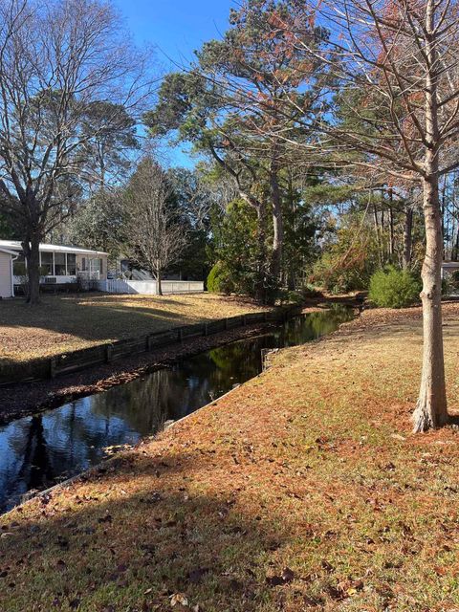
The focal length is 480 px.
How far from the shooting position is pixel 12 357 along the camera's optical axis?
39.2 ft

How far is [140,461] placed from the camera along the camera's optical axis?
5.79 metres

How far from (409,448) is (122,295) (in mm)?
26802

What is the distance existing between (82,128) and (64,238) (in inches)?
1252

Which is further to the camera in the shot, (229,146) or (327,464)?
(229,146)

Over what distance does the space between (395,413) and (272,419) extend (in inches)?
67.0

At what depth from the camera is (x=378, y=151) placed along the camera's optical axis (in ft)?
16.8

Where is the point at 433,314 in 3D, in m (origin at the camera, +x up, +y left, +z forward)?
(-0.09, -2.37, 5.52)

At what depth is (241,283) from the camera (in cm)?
3048

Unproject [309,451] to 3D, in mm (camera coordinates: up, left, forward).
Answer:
(-1686, -923, 5492)

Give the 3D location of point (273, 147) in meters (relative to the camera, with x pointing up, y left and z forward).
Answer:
(2.05, -0.56, 6.16)

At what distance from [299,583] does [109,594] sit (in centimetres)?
122

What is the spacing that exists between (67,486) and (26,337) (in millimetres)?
9939

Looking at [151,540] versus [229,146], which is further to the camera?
[229,146]

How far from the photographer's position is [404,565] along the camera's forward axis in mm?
3191

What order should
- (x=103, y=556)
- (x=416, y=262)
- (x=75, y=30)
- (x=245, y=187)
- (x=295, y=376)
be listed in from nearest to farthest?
(x=103, y=556) → (x=295, y=376) → (x=75, y=30) → (x=416, y=262) → (x=245, y=187)

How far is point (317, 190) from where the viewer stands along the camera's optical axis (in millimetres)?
23406

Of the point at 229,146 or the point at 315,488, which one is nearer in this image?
the point at 315,488

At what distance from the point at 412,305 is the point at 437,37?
68.7 ft

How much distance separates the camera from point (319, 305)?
3488 cm

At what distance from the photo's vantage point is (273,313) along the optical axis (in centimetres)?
2825

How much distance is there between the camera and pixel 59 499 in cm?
487

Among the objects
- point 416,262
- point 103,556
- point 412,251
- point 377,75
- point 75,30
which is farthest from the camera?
point 412,251
